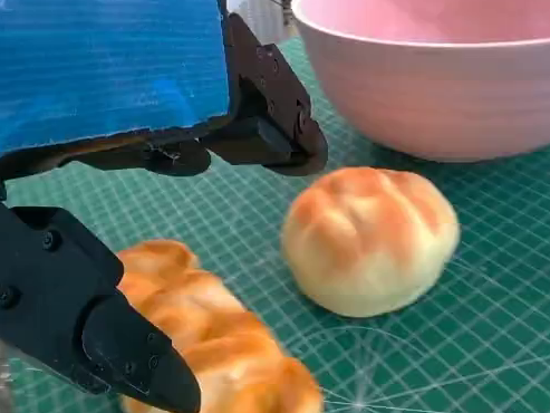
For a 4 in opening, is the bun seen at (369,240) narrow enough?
yes
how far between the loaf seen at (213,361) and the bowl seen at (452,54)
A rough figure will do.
16 cm
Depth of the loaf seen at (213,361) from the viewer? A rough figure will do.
14 cm
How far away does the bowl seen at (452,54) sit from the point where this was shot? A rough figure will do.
18 cm
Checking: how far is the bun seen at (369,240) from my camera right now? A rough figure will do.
18 cm
